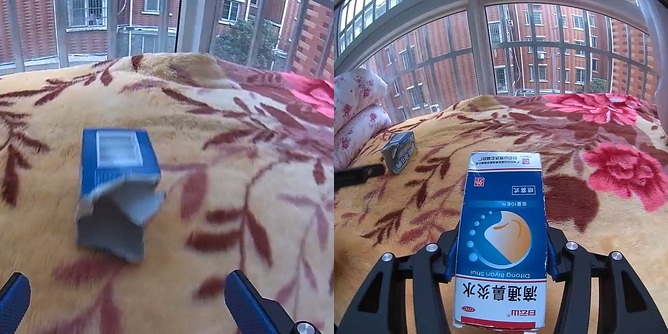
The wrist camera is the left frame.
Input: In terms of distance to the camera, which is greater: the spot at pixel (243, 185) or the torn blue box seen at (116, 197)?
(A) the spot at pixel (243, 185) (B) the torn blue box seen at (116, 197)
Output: (A)
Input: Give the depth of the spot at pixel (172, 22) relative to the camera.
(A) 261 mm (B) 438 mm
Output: (B)
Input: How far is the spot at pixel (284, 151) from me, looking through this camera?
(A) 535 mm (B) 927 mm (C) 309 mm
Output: (C)
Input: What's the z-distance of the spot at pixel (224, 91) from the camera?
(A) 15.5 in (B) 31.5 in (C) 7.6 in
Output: (A)
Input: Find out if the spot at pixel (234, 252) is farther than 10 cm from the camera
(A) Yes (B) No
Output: (A)
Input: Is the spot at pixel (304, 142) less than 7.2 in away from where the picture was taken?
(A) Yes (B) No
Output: (B)
